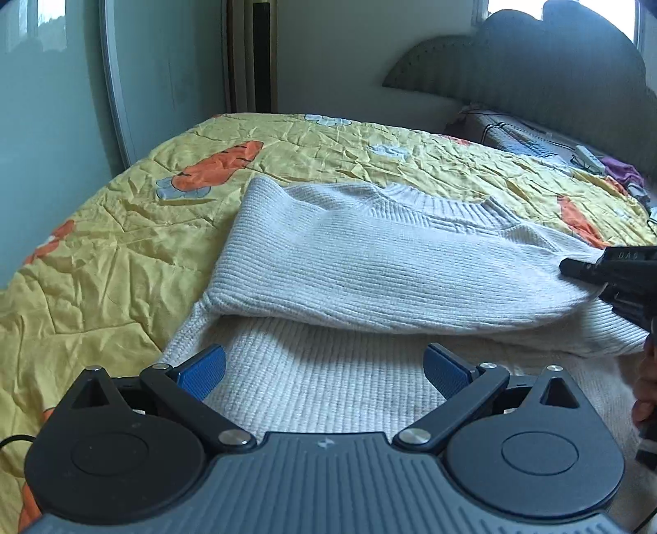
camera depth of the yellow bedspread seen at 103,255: 0.26m
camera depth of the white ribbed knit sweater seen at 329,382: 0.18m
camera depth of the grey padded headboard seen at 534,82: 1.00m
